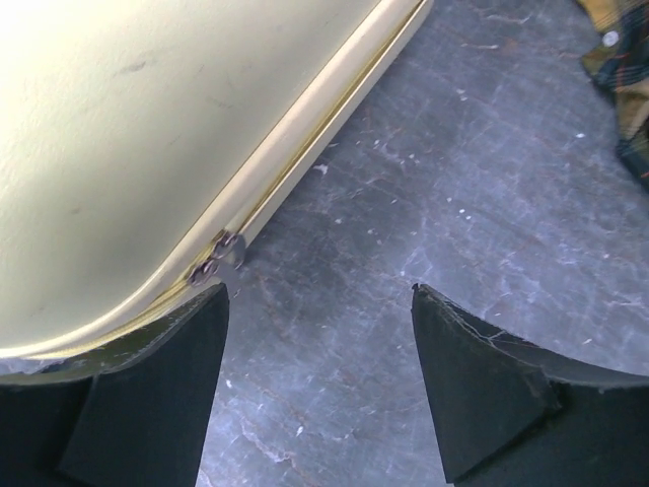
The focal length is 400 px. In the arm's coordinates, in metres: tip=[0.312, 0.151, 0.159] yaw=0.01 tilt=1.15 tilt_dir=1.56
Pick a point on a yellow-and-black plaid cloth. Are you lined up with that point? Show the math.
Yellow-and-black plaid cloth: pixel (616, 65)
Where the gripper would land if lowered vertically: (310, 318)
Offset right in the picture ≈ 0.259 m
Offset up in the picture ≈ 0.212 m
Picture right, in the arm's axes = (cos(yaw), sin(yaw)) = (cos(0.01), sin(0.01)) = (1.000, 0.010)
Picture up, in the arm's axes = (-sin(yaw), cos(yaw)) = (-0.010, 1.000)
Move = offset right × picture right + offset up × picture up = 0.259 × (1.000, 0.010) + 0.212 × (-0.010, 1.000) = (0.257, 0.215) m
New position = tip + move = (0.312, 0.151) + (0.257, 0.215) = (0.569, 0.366) m
Length of the move = √(0.257² + 0.215²) = 0.335 m
Lined up (within 0.02 m)? 0.335 ≥ 0.02, so no
